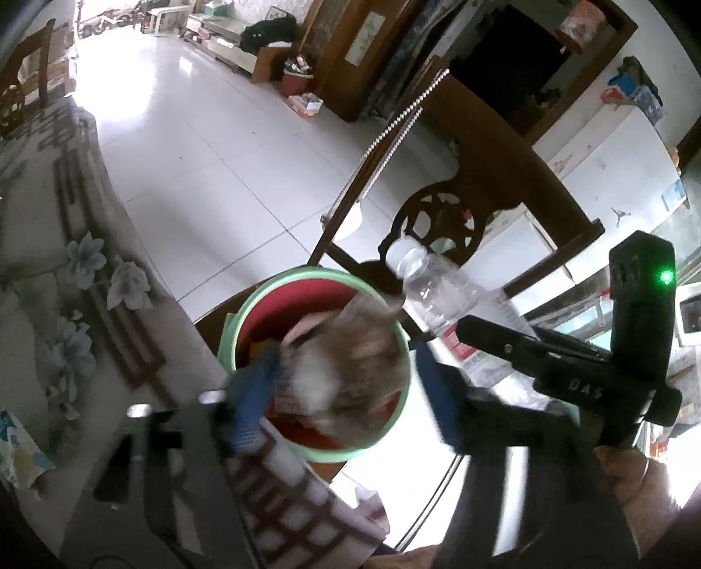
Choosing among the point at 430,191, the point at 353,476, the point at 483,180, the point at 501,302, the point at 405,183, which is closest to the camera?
the point at 501,302

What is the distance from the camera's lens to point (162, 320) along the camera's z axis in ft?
0.629

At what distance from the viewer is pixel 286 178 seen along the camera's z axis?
138.6 cm

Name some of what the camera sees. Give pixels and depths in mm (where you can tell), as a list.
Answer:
- floral cloth [79, 307]
- crumpled paper wad [346, 359]
- bottle [438, 293]: 186 mm

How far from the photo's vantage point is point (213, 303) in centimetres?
92.1

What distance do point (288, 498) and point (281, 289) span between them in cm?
25.1

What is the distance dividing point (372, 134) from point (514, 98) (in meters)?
1.968

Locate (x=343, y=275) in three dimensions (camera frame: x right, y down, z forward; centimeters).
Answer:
(-0.6, 0.1, 37.2)

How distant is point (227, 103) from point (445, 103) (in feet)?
6.050

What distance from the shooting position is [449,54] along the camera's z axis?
2.098 m

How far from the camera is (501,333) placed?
13.5cm

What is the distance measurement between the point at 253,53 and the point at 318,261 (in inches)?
85.77

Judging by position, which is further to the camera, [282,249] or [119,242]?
[282,249]

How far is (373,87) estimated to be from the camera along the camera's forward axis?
5.940 feet

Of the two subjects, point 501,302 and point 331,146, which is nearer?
point 501,302

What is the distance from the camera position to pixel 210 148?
127.4 centimetres

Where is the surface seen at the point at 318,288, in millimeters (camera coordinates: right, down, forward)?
(-42, 20, 387)

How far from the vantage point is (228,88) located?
1.644 metres
